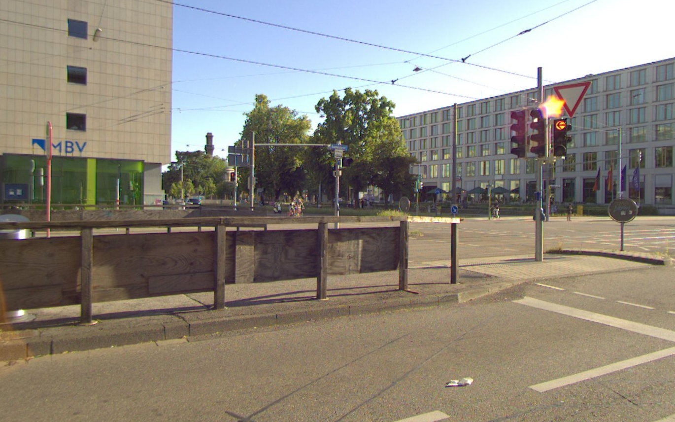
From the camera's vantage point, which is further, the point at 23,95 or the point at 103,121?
the point at 103,121

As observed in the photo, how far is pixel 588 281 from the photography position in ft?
29.5

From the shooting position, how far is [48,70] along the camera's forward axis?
33739 millimetres

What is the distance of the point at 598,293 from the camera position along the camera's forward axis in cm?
773

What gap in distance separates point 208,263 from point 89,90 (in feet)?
116

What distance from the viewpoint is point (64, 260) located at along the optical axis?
16.1 ft

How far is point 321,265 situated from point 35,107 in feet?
116

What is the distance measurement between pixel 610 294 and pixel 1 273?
325 inches

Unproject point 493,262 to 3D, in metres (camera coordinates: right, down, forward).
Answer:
(3.36, 1.05, 10.63)

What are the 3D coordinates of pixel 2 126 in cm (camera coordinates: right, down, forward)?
(-2312, -559, 3238)

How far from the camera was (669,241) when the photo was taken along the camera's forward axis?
17250mm

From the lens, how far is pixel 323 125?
234ft

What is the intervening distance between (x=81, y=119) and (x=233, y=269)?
3947cm

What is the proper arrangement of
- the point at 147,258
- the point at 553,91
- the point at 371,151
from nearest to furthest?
1. the point at 147,258
2. the point at 553,91
3. the point at 371,151

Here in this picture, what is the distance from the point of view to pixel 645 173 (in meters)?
78.2

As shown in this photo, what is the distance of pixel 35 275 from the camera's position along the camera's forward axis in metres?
4.76

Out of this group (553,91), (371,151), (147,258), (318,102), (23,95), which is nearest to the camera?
(147,258)

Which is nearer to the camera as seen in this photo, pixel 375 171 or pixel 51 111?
pixel 51 111

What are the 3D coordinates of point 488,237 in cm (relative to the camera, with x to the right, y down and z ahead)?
(544, 92, 1787)

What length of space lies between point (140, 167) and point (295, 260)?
116 ft

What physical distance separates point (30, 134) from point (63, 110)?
106 inches

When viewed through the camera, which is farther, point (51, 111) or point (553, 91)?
point (51, 111)

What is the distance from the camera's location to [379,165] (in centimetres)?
5921
